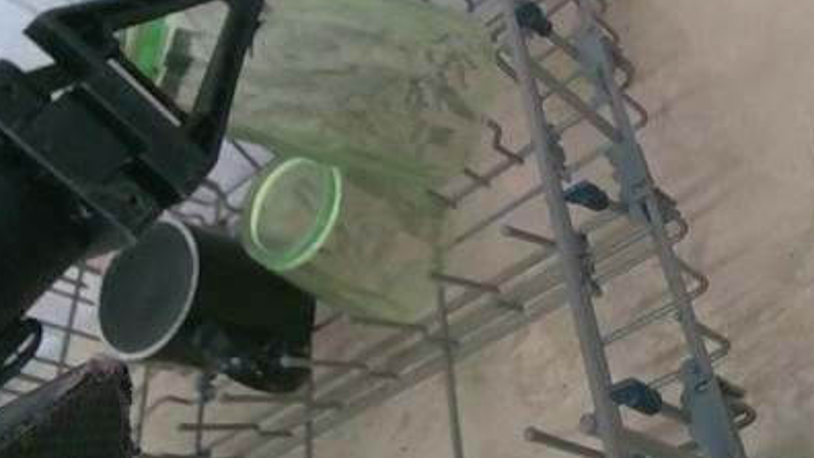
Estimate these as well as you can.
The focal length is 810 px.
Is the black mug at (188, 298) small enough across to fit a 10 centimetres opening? yep
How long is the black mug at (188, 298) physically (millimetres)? I'd say 121 millimetres.
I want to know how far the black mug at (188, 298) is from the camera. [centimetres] Depth: 42.4 centimetres.
